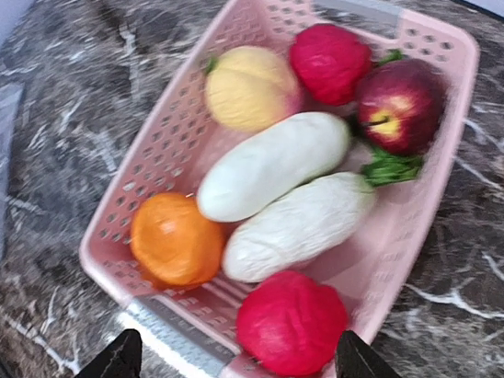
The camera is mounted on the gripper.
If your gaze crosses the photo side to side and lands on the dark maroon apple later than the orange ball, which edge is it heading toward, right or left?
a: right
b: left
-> a
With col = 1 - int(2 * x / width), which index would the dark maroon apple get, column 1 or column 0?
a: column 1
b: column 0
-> b
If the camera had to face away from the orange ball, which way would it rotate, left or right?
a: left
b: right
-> b
